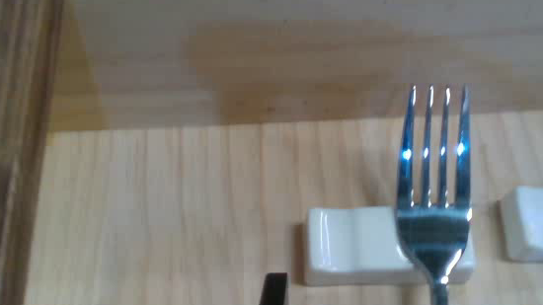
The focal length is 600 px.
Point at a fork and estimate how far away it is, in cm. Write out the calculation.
Pixel: (432, 230)
Edge pixels: (398, 234), (467, 234)
Size in pixels = 467 - 398 = 69 px
Real size ~ 2.9 cm
Depth = focal length * real size / size in pixels = 600 * 2.9 / 69 = 25.2 cm
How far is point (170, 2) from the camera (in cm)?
23.0
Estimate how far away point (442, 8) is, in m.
0.245
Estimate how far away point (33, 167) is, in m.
0.174
